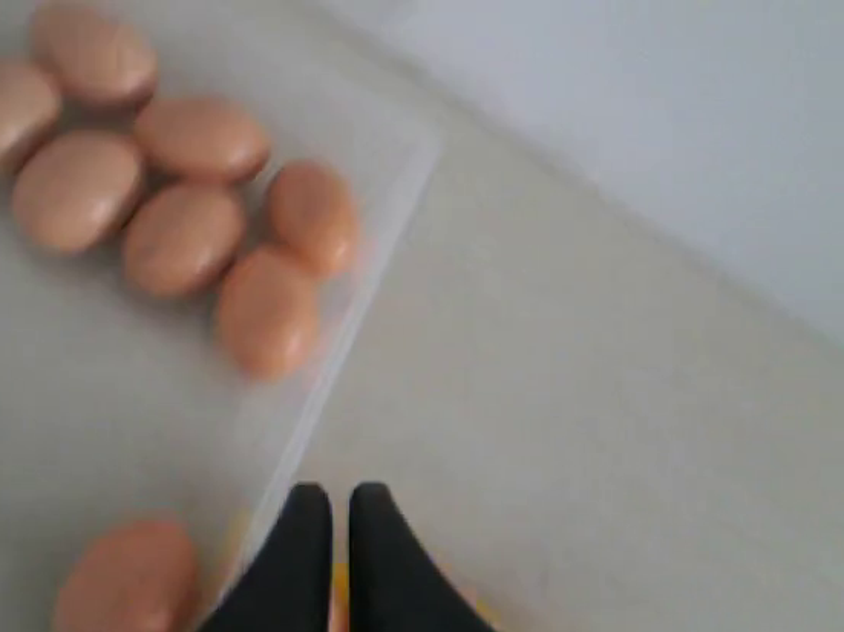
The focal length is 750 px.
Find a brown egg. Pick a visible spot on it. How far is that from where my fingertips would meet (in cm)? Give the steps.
Where the fingertips would meet: pixel (348, 537), depth ≈ 12.0 cm
Brown egg: pixel (80, 187), depth ≈ 29.3 cm
Ahead = object depth - fingertip depth = 29.3 - 12.0 = 17.3 cm
Right of the fingertips ≈ -10.4 cm
Down from the fingertips ≈ -9.0 cm
Total distance = √(ahead² + right² + down²) = √(17.3² + (-10.4)² + (-9.0)²) = 22.1 cm
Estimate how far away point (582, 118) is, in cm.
38.0
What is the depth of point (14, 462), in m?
0.293
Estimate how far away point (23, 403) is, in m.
0.301
